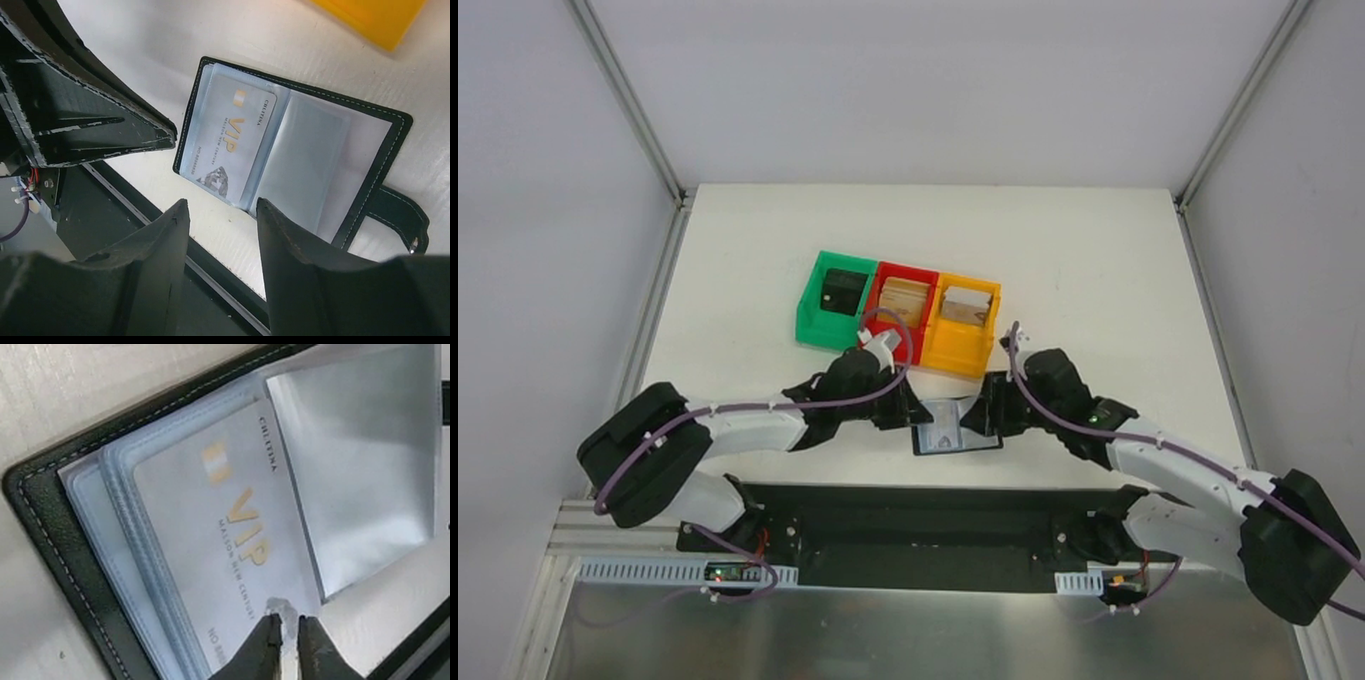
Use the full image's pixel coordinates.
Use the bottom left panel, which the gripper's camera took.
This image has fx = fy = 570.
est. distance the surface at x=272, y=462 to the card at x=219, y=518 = 0.03 m
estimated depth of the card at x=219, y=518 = 0.18 m
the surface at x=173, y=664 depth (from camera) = 0.18 m
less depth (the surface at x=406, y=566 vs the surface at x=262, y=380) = the surface at x=262, y=380
